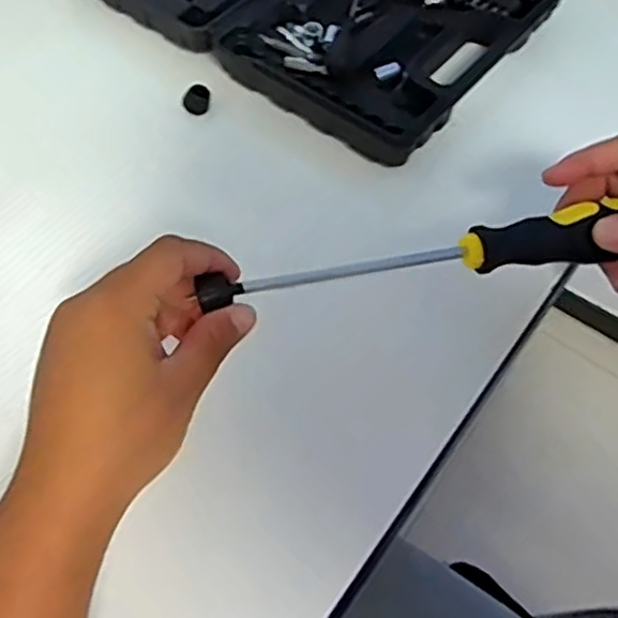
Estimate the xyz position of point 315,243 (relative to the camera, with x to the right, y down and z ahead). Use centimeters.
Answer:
(0.3, -4.3, 46.9)

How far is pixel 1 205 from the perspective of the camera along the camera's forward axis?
459mm

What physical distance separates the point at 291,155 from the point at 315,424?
0.174 metres

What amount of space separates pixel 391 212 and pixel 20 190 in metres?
0.239

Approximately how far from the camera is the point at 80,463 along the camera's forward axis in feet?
0.896

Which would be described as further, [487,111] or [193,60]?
[487,111]

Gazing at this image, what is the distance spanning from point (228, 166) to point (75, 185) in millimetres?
102

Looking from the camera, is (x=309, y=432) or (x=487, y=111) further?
(x=487, y=111)

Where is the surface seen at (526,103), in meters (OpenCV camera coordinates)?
(0.196, -0.188, 0.662)

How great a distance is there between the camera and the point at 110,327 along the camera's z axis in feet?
0.930

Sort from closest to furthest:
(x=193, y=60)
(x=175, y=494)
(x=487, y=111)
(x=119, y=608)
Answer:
(x=119, y=608) < (x=175, y=494) < (x=193, y=60) < (x=487, y=111)

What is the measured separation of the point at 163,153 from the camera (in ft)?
1.610

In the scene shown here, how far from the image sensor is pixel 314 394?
1.431 ft

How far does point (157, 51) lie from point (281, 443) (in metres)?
0.298

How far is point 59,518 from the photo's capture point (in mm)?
267

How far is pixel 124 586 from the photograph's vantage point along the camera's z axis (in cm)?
36.9

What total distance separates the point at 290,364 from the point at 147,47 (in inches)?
10.64

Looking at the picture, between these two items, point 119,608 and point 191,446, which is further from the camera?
point 191,446

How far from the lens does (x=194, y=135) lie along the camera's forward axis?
492 mm

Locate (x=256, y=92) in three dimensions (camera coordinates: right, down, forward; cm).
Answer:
(-3.7, -15.0, 49.5)

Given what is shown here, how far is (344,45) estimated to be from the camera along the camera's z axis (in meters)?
0.492

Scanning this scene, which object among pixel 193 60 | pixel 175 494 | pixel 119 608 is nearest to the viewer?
pixel 119 608

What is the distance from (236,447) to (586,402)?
2.973 ft
